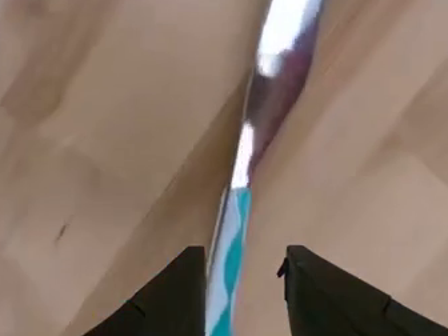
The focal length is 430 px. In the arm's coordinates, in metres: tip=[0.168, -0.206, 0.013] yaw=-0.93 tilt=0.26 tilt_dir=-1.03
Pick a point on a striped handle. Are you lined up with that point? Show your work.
Striped handle: at (227, 256)
Spot straight below the gripper: (226, 243)
Gap right in the picture ≈ -0.001 m
Gap up in the picture ≈ -0.004 m
Picture right, in the arm's axes = (cos(yaw), sin(yaw)) = (cos(-0.93), sin(-0.93)) = (0.598, -0.802)
Picture up, in the arm's axes = (-sin(yaw), cos(yaw)) = (0.802, 0.598)
Move = gap right × picture right + gap up × picture up = -0.001 × (0.598, -0.802) + (-0.004) × (0.802, 0.598) = (-0.004, -0.002) m
Target = tip + move = (0.168, -0.206) + (-0.004, -0.002) = (0.164, -0.208) m
Length of the move = √((-0.004)² + (-0.002)²) = 0.004 m
Lined up (within 0.02 m)? 0.004 < 0.02, so yes
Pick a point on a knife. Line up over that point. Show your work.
Knife: at (288, 30)
Spot straight below the gripper: (226, 243)
Gap right in the picture ≈ 0.015 m
Gap up in the picture ≈ 0.056 m
Picture right, in the arm's axes = (cos(yaw), sin(yaw)) = (cos(-0.93), sin(-0.93)) = (0.598, -0.802)
Picture up, in the arm's axes = (-sin(yaw), cos(yaw)) = (0.802, 0.598)
Move = gap right × picture right + gap up × picture up = 0.015 × (0.598, -0.802) + 0.056 × (0.802, 0.598) = (0.054, 0.021) m
Target = tip + move = (0.168, -0.206) + (0.054, 0.021) = (0.222, -0.185) m
Length of the move = √(0.054² + 0.021²) = 0.058 m
Lined up before moving (within 0.02 m)? 0.058 ≥ 0.02, so no
